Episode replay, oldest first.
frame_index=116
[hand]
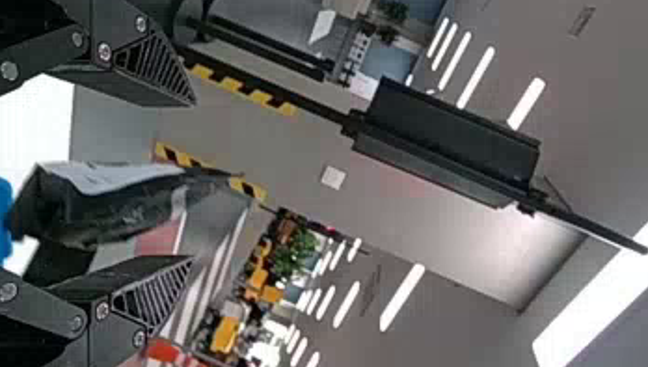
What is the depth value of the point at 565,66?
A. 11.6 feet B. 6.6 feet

A. 11.6 feet

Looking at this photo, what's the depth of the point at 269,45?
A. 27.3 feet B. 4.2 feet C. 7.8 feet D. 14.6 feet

C. 7.8 feet

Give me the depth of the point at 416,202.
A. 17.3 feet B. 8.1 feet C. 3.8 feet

B. 8.1 feet

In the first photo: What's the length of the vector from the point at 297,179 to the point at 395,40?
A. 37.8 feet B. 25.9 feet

A. 37.8 feet

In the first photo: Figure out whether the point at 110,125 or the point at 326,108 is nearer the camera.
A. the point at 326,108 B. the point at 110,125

A. the point at 326,108

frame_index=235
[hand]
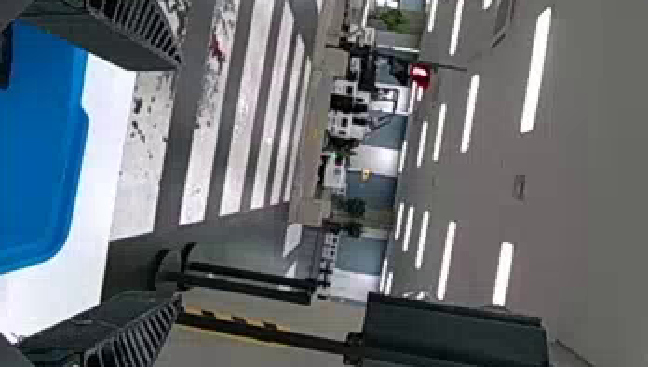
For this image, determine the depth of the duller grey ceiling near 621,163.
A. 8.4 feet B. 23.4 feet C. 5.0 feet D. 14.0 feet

A. 8.4 feet

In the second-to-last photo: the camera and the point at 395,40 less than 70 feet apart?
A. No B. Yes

B. Yes

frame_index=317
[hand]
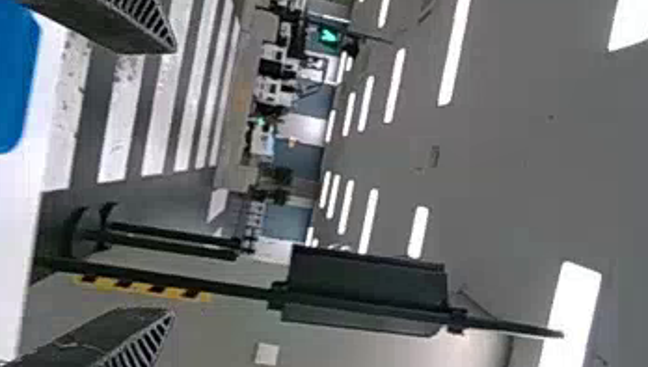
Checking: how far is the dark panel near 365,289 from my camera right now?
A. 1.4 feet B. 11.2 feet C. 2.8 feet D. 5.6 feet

D. 5.6 feet

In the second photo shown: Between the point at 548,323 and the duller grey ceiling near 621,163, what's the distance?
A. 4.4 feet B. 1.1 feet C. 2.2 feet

A. 4.4 feet

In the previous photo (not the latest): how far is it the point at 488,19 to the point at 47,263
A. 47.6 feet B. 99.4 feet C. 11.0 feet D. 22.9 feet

D. 22.9 feet

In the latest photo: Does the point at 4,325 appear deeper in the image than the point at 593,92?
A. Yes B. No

B. No

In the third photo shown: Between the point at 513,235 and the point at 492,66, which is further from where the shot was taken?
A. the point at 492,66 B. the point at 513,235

A. the point at 492,66

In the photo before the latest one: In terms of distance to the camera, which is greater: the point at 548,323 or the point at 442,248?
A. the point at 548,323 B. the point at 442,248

B. the point at 442,248

